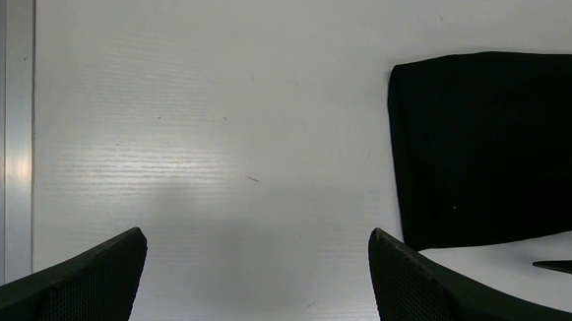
What is the lateral distance, with direction, from the gripper tips to the black cloth seen at <484, 124>? Roughly is fine. Use a full sentence.
The left/right displacement of the black cloth seen at <484, 124> relative to the tool tip is 0.22 m to the right.
how far in front of the tool tip is the black cloth seen at <484, 124>, along the approach
Roughly is fine. Use a full sentence.
The forward offset of the black cloth seen at <484, 124> from the gripper's fingertips along the gripper's axis is 0.22 m.
